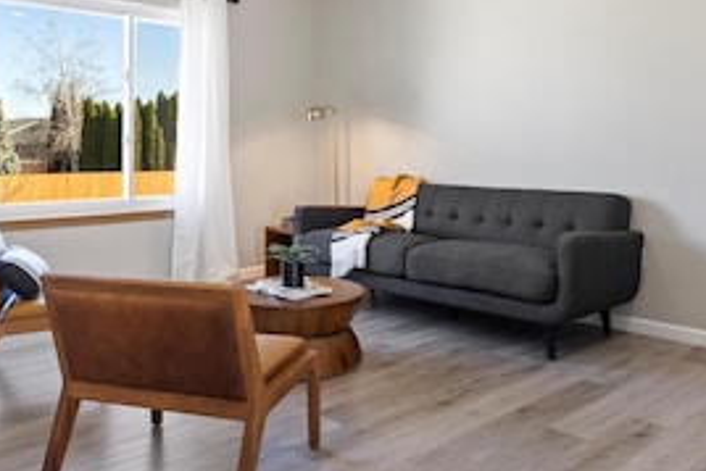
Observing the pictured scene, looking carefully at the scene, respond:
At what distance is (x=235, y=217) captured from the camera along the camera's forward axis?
5756 millimetres

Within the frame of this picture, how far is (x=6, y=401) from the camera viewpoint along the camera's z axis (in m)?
3.27

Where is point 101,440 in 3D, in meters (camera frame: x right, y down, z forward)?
(-0.97, 0.77, 2.84)

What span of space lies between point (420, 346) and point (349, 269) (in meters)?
0.89

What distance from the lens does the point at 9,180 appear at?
4.74 m

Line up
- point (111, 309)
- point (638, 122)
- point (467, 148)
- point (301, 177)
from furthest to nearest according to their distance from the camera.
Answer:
point (301, 177), point (467, 148), point (638, 122), point (111, 309)

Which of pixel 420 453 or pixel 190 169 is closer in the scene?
pixel 420 453

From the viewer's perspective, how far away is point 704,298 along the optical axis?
4008 mm

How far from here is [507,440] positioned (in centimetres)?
284

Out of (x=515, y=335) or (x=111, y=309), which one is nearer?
(x=111, y=309)

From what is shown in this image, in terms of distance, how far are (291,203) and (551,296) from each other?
9.63 ft

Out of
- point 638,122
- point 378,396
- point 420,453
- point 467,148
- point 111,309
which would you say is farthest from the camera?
point 467,148

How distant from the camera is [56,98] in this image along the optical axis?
16.1ft

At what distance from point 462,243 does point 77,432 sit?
241 cm

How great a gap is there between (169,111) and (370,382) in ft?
9.74

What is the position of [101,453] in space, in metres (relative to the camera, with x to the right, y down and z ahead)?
(-0.92, 0.78, 2.72)

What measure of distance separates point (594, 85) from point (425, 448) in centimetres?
266

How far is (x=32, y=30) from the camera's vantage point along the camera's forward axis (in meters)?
4.72

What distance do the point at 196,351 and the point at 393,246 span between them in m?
2.57

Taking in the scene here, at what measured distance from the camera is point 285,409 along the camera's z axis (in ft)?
10.3

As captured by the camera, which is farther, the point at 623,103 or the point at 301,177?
the point at 301,177

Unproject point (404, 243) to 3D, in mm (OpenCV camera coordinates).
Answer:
(329, 30, 4596)

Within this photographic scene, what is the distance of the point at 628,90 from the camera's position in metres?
4.20
